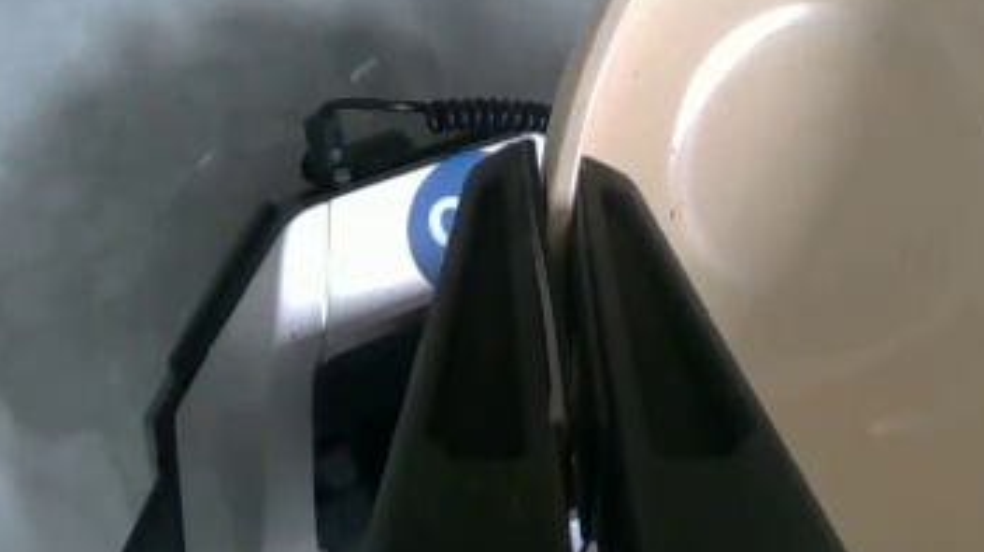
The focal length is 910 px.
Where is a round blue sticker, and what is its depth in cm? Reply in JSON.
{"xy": [424, 225], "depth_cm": 60.0}
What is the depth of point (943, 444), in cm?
16.8
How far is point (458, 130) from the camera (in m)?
0.617
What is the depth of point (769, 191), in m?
0.165
